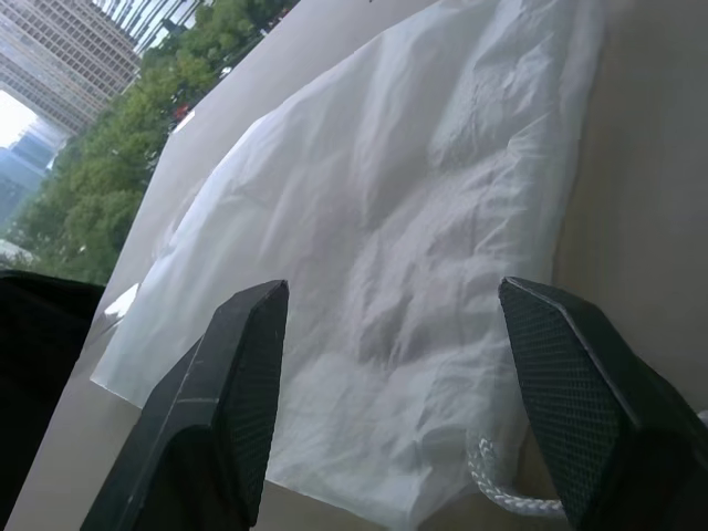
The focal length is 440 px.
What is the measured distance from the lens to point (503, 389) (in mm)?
103

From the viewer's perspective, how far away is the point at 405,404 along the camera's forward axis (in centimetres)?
12.3

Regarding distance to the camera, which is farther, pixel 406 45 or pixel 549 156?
pixel 406 45

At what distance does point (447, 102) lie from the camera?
0.612 feet

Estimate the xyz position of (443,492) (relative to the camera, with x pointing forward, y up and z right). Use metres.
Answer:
(0.100, -0.052, 0.020)

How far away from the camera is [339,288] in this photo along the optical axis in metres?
0.183

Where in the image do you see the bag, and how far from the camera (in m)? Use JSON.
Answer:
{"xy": [410, 222], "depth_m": 0.172}

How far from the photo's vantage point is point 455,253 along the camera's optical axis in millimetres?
141

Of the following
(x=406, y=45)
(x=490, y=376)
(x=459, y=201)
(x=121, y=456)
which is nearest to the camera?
(x=121, y=456)

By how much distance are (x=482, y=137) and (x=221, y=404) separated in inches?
5.39

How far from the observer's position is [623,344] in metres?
0.070

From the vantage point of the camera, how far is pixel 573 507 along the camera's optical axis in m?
0.070

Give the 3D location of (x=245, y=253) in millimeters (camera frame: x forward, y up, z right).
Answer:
(236, 7, -60)

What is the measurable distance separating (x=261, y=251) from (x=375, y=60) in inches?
4.71

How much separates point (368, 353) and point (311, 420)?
0.030 meters

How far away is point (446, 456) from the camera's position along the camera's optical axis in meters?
0.103

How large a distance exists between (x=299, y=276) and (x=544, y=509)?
0.139 meters

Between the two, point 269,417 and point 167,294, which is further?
point 167,294
